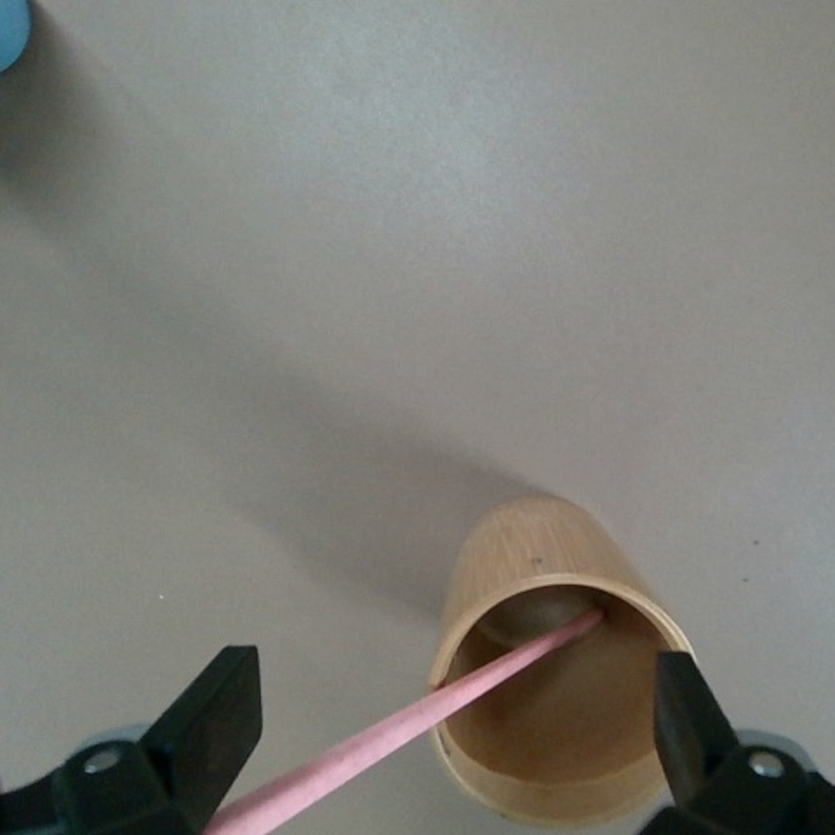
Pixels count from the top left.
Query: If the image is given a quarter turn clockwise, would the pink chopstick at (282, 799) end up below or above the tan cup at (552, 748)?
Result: above
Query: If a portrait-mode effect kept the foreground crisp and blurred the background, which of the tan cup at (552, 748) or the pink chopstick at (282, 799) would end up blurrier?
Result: the tan cup
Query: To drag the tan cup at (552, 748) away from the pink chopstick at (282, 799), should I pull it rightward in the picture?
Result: yes
